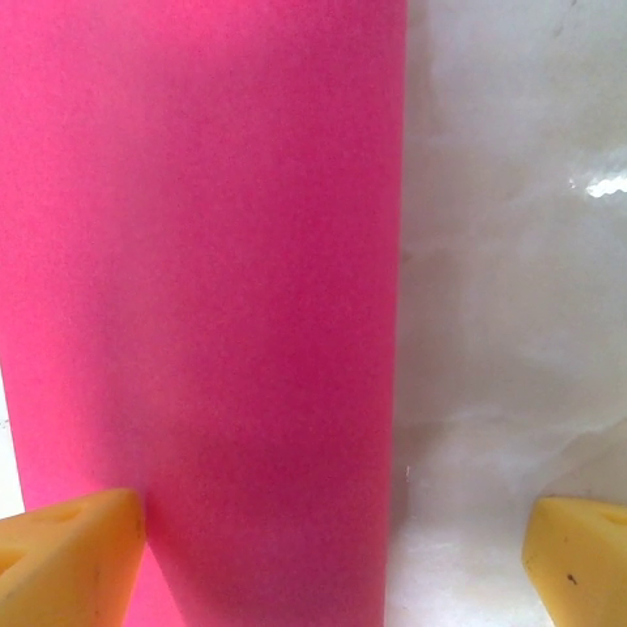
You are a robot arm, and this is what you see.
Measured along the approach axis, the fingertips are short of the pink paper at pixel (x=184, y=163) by 1.0 centimetres.
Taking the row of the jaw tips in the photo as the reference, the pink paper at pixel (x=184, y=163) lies above it.
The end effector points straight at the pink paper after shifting 2.4 centimetres left and 6.0 centimetres up.
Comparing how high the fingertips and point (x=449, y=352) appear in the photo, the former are lower.
